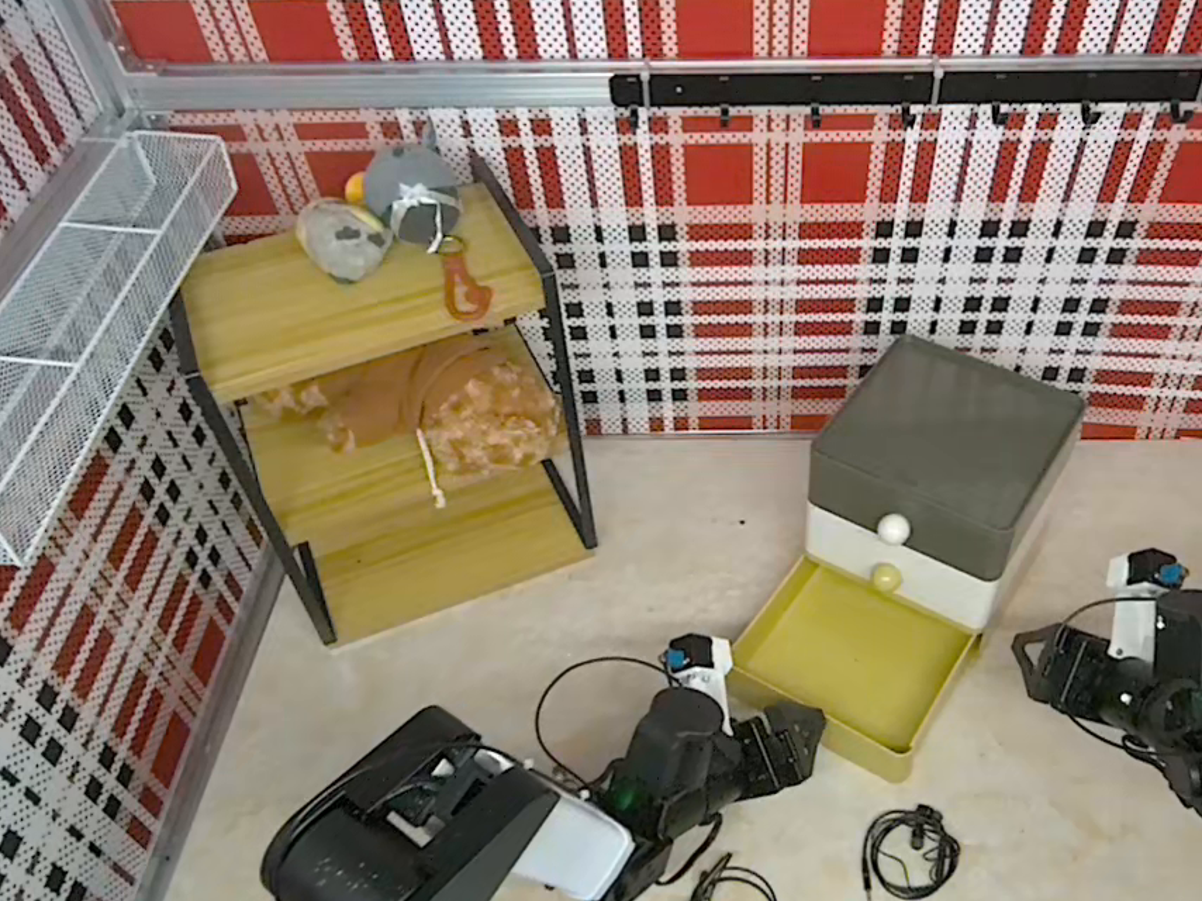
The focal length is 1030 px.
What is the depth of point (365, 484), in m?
0.964
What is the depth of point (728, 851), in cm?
90.6
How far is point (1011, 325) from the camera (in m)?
1.182
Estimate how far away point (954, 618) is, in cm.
97.8
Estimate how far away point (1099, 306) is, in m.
1.148
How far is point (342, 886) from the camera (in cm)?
49.6
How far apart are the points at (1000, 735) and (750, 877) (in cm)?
27.9
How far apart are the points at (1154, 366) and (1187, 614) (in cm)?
58.1
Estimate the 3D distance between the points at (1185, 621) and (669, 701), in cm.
37.5
